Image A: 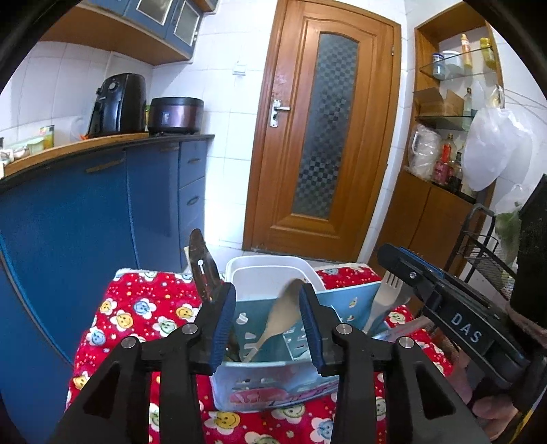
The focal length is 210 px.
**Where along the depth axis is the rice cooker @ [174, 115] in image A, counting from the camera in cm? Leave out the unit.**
87.3

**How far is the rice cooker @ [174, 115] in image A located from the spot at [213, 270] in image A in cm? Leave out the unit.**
105.6

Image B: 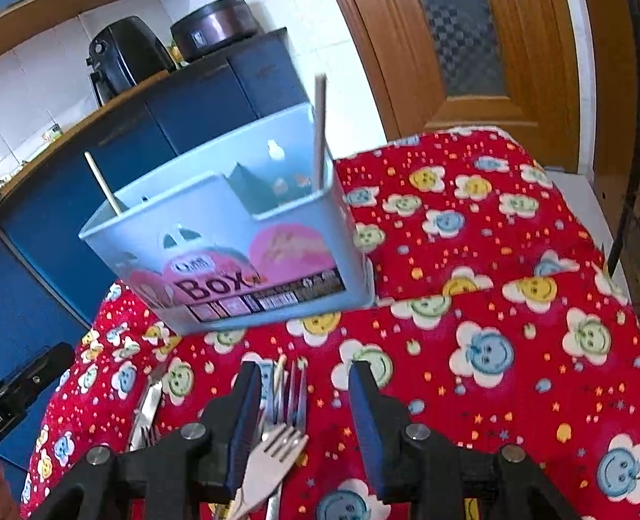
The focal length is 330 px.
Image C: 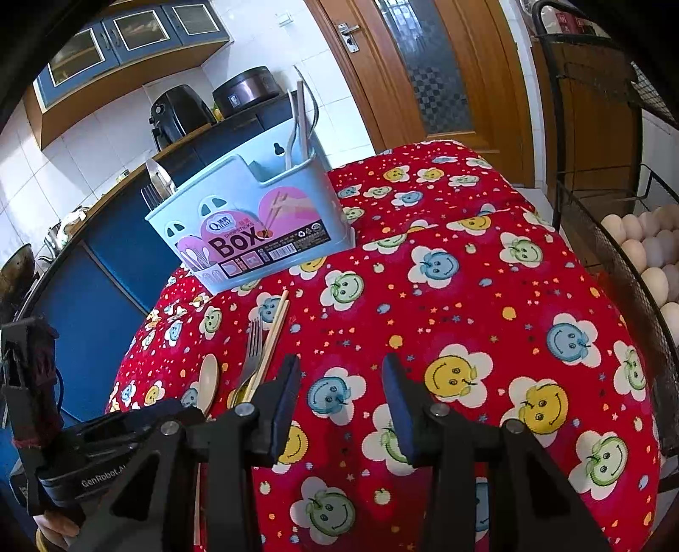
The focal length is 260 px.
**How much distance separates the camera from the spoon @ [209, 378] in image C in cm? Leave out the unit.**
19.8

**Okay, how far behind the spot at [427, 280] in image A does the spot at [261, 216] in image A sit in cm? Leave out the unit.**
132.0

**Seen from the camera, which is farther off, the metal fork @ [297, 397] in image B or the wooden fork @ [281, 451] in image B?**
metal fork

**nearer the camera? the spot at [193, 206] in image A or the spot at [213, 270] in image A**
spot at [213, 270] in image A

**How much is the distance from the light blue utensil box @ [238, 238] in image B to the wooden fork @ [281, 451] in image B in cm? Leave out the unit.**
12.8

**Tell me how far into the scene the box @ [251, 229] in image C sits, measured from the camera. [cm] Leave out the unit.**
22.4

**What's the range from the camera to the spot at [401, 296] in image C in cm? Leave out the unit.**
18.5

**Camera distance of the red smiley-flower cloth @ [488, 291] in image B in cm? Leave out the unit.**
19.0

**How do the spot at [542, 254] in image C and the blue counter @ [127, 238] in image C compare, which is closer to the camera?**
spot at [542, 254] in image C

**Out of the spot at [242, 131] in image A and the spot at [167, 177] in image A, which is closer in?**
spot at [167, 177] in image A

